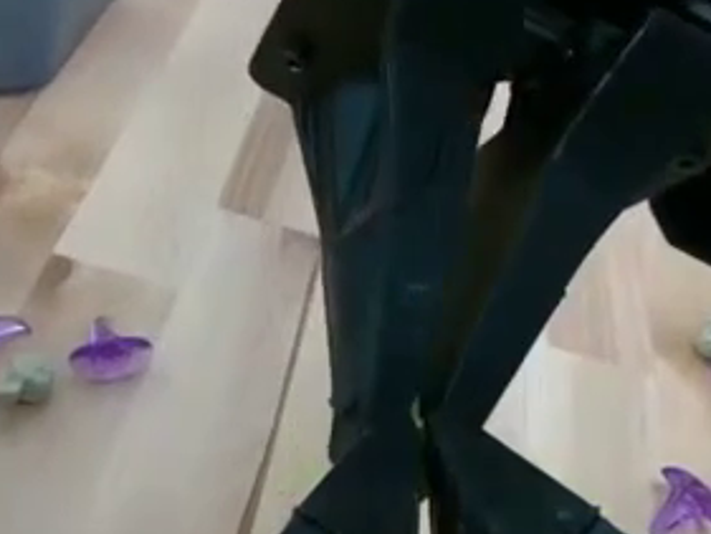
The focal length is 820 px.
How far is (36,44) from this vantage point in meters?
0.309

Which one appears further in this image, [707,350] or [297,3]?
[707,350]

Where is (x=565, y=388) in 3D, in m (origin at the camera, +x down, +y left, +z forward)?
(0.043, -0.074, 0.288)

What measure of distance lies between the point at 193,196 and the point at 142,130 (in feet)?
0.129

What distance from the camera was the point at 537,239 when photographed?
0.120m

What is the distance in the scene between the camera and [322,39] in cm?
13.5

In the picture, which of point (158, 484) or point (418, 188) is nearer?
point (418, 188)

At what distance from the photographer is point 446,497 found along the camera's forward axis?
0.086 m

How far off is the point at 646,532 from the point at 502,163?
16.7cm

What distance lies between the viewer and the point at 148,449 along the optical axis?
0.759ft

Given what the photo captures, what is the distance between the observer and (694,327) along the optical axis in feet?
1.070

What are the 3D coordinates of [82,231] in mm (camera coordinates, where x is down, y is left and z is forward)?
(-12, 93, 280)

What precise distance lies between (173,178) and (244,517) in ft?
0.453

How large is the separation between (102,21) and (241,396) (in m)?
0.201

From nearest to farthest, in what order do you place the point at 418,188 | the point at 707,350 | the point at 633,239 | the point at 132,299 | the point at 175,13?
the point at 418,188, the point at 132,299, the point at 707,350, the point at 633,239, the point at 175,13

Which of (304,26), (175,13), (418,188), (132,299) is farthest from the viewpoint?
(175,13)

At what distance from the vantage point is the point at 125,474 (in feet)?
0.736

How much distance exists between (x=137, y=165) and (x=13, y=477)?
132 mm

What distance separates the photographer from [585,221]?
0.123 m

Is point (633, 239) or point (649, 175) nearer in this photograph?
point (649, 175)

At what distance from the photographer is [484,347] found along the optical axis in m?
0.116

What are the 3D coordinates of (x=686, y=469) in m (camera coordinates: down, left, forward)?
(0.069, -0.113, 0.277)
